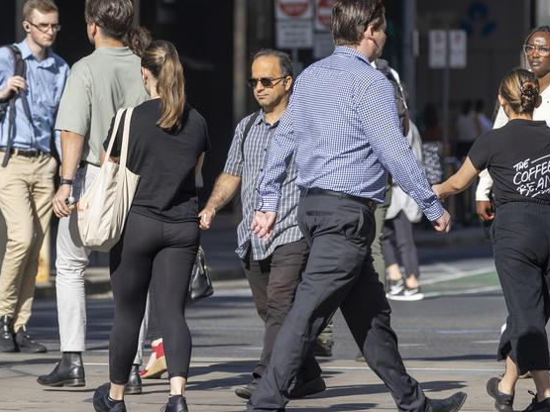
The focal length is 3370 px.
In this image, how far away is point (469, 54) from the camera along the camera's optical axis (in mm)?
71927

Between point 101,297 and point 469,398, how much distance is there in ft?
42.4

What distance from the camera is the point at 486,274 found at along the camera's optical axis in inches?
1381

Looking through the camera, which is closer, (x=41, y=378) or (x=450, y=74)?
(x=41, y=378)

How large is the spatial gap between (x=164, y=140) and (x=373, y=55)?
1.05 m

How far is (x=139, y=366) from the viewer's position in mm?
17205

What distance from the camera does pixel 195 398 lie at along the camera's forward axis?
54.9ft

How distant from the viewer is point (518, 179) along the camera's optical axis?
15278 mm

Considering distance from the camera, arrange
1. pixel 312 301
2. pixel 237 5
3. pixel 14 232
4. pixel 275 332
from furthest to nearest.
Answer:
pixel 237 5 → pixel 14 232 → pixel 275 332 → pixel 312 301

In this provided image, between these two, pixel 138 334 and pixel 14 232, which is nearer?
pixel 138 334

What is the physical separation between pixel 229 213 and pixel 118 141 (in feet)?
116

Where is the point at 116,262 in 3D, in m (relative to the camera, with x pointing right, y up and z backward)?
(-0.70, -0.25, -14.79)

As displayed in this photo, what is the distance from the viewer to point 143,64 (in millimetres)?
14807

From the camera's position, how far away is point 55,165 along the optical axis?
68.1 feet

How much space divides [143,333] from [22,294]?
3521mm

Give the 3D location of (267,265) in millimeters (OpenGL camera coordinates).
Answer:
(-39, -297, -16719)

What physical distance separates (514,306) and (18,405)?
251cm

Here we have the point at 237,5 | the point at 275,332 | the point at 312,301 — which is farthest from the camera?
the point at 237,5

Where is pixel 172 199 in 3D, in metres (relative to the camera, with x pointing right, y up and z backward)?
(-0.44, 0.03, -14.63)

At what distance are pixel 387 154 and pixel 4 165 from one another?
23.1 ft

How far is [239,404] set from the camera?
1631 centimetres

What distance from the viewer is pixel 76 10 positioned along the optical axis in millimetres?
45544

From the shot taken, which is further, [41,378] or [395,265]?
[395,265]
